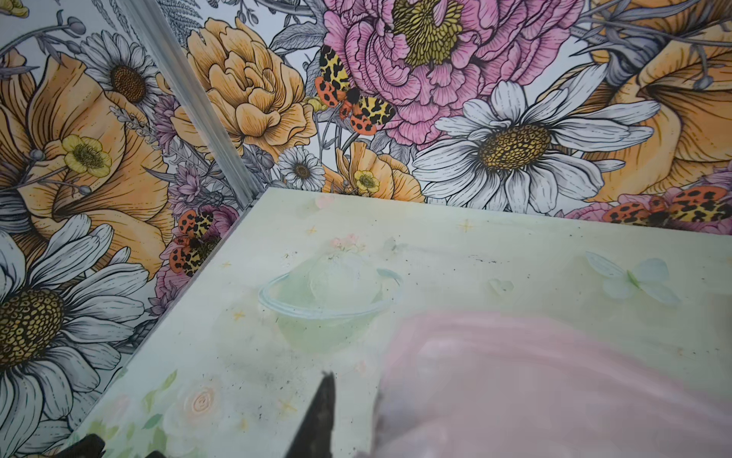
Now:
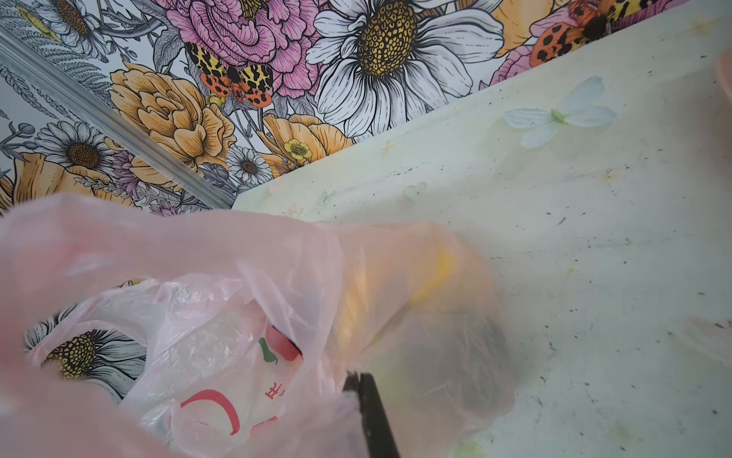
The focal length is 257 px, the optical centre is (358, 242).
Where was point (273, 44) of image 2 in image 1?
[414, 96]
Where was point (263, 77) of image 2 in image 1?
[382, 113]
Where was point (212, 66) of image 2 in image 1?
[336, 77]
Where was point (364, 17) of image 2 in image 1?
[509, 122]
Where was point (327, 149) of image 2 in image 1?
[395, 194]
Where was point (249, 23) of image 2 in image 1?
[405, 69]
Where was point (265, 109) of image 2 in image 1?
[362, 136]
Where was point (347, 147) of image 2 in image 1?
[416, 201]
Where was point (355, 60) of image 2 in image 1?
[476, 146]
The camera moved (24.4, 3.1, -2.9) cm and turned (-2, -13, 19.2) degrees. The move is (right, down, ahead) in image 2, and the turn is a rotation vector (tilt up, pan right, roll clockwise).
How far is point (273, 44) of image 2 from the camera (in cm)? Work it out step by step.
Match in image 1: (414, 96)
Lens distortion: small, but non-square pixels can throw off triangulation
Depth ≈ 42.7 cm
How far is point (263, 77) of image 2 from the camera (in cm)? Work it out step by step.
Match in image 1: (382, 113)
Lens distortion: small, but non-square pixels can throw off triangulation
Depth ≈ 47.6 cm
